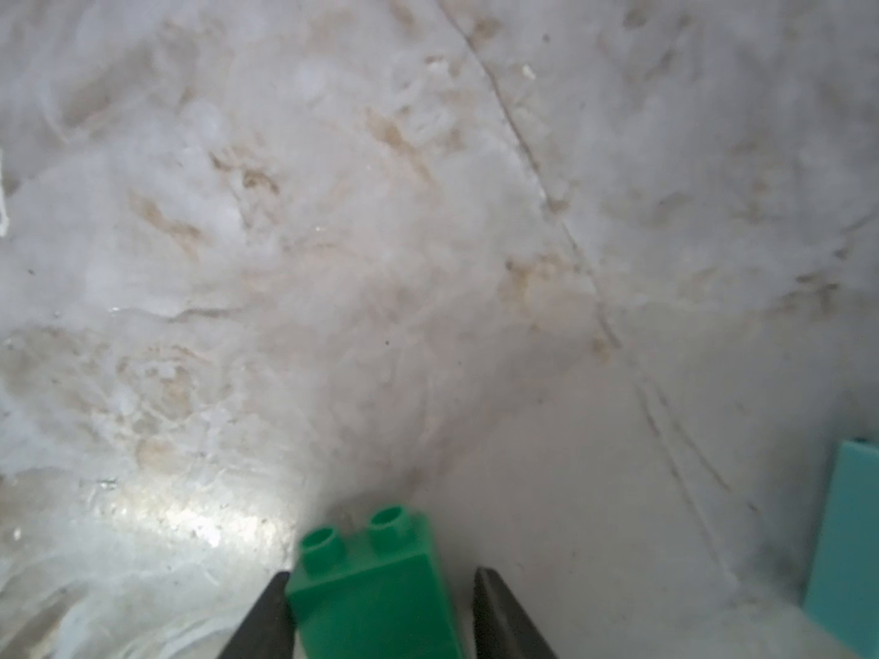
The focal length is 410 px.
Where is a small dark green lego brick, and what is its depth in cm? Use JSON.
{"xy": [373, 604], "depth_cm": 8.3}
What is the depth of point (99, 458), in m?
0.099
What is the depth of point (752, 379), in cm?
8.9
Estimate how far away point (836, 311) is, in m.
0.087
